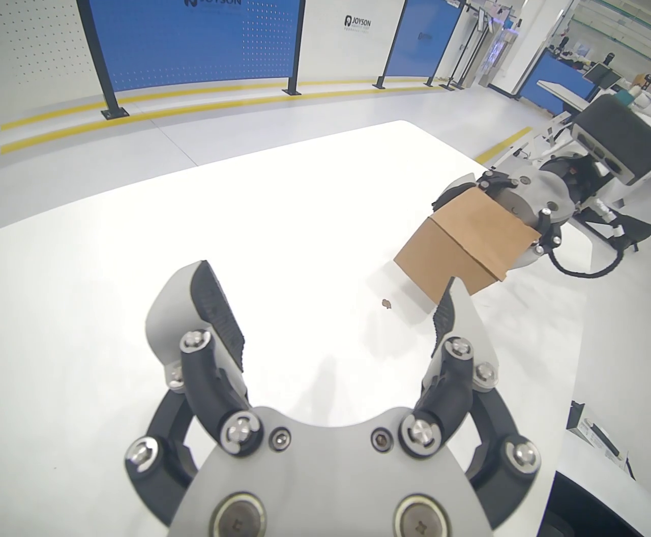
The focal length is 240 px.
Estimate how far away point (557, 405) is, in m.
0.265
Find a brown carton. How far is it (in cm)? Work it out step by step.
Pixel: (471, 239)
Opposite edges: (428, 217), (501, 280)
Size in pixels = √((501 - 428)² + (280 - 217)²) = 96 px
Actual size ≈ 8.3 cm
Distance from the camera = focal length · actual size / size in pixels = 240 · 8.3 / 96 = 20.8 cm
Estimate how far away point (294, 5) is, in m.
1.608
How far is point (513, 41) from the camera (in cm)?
387.5
